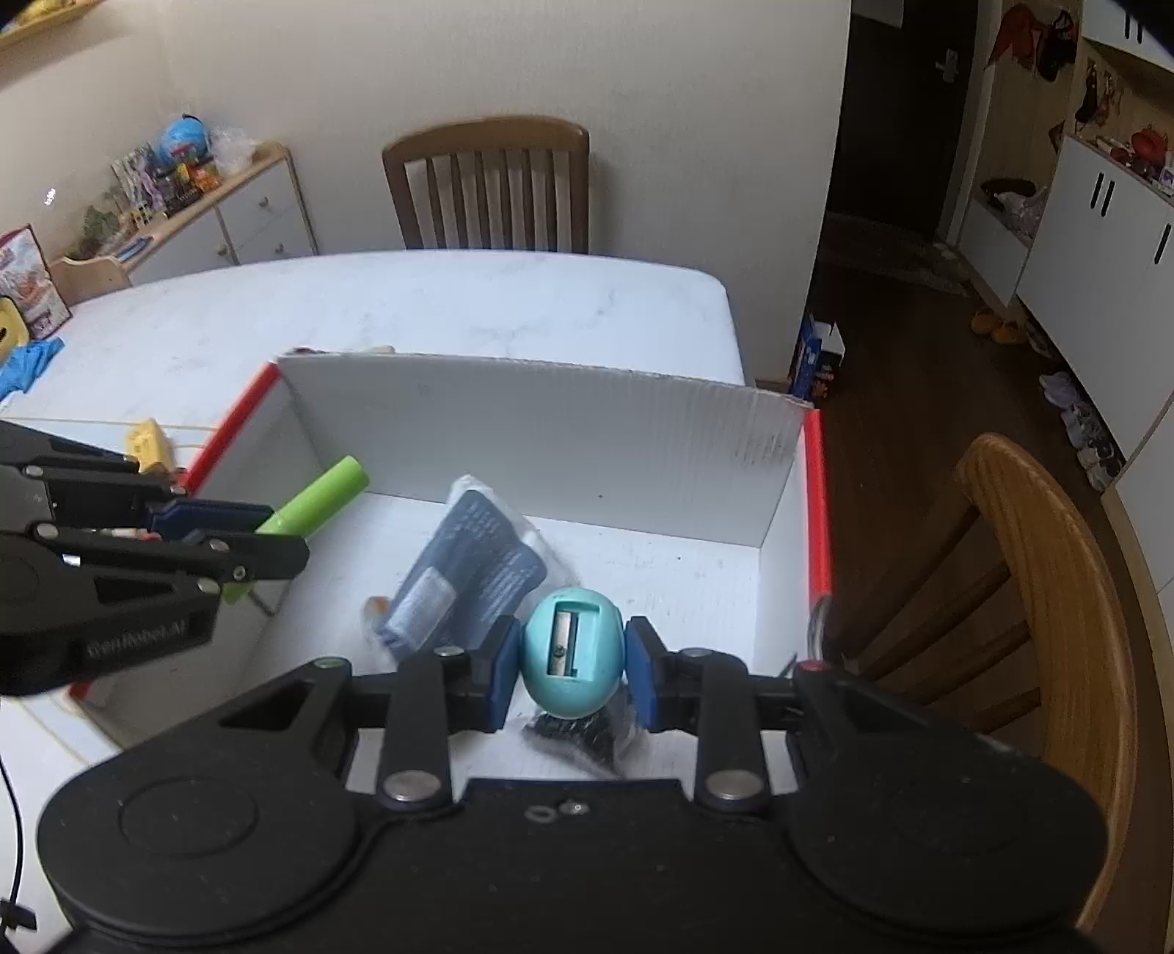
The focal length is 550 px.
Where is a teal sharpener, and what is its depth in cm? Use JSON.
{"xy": [572, 647], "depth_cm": 13.2}
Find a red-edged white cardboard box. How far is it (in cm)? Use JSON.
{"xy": [679, 494], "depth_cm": 28.2}
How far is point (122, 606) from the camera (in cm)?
9.6
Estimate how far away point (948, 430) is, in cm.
140.3
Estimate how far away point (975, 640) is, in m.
0.944
